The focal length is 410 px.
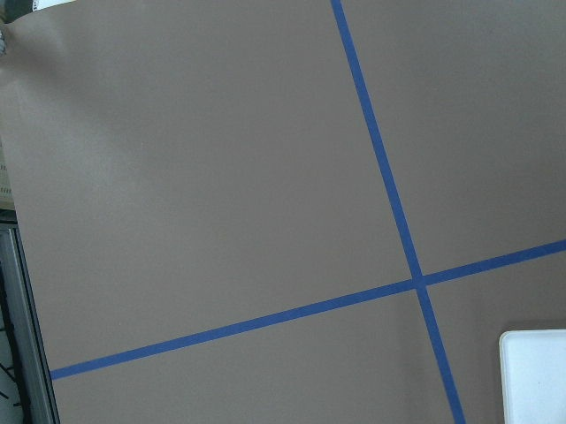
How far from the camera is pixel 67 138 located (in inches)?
17.95

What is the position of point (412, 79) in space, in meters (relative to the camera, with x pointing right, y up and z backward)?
(0.131, 0.137, -0.416)

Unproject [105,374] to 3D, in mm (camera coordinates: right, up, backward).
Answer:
(-187, -169, -432)

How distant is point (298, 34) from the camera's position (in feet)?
1.424

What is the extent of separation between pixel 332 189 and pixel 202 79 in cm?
18.5

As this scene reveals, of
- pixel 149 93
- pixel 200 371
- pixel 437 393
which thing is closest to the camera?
pixel 437 393

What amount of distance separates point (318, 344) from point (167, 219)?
20.2 cm

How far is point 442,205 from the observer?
1.326ft

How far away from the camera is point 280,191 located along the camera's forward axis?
42.4 centimetres

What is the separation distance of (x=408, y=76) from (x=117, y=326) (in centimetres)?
39.8

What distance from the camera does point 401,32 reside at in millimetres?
421

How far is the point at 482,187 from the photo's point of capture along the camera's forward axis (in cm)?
40.1

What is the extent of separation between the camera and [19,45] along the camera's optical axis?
47.1cm

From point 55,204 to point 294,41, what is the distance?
314 mm

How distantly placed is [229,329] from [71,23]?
1.267 ft

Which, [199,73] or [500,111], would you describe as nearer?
[500,111]

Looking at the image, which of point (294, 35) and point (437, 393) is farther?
point (294, 35)

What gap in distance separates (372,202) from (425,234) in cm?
6.0

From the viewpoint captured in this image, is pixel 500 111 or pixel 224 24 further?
pixel 224 24

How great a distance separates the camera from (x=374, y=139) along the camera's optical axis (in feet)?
1.367

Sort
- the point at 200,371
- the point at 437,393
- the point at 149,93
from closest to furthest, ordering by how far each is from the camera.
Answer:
the point at 437,393
the point at 200,371
the point at 149,93

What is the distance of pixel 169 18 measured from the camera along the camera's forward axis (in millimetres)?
453

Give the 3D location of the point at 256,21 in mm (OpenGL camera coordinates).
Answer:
(-28, 207, -440)
